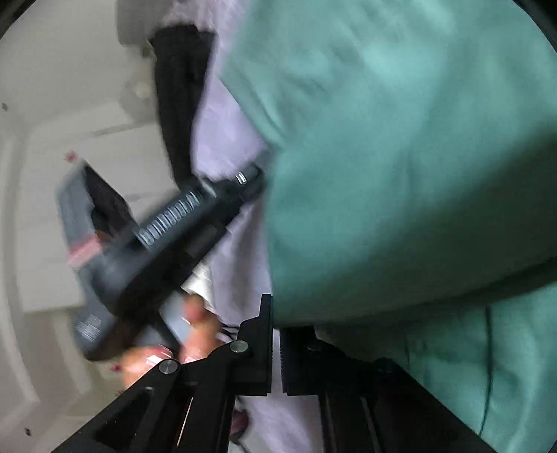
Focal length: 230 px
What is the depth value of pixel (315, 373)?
0.070 meters.

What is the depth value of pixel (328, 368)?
0.072 meters.

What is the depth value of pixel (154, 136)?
1.593 meters.

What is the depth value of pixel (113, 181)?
1.423 meters.

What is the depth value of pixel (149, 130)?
1.582 meters.

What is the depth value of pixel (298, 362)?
0.078 meters.

